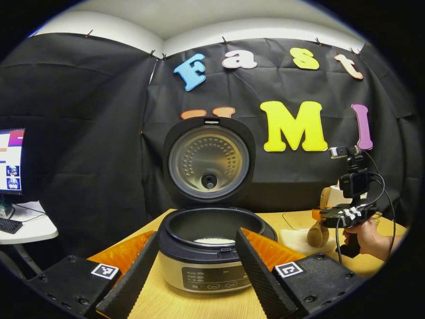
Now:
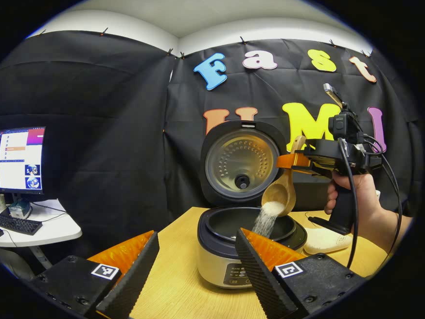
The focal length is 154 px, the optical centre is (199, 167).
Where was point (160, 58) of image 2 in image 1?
[141, 60]
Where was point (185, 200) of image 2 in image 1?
[163, 202]
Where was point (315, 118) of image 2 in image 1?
[294, 116]
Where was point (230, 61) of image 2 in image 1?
[210, 61]
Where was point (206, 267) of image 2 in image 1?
[167, 271]
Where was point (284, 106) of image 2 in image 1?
[262, 105]
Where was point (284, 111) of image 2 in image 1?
[262, 110]
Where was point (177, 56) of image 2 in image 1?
[159, 57]
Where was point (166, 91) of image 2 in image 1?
[145, 92]
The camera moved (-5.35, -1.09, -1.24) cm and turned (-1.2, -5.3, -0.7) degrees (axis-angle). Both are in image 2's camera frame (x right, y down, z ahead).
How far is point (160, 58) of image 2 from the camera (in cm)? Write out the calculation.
Same point in image 1: (141, 60)
Lens distortion: too large to triangulate
Depth ≈ 88.0 cm
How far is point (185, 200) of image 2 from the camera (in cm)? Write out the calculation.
Same point in image 1: (163, 202)
Lens distortion: too large to triangulate
Depth ≈ 97.1 cm
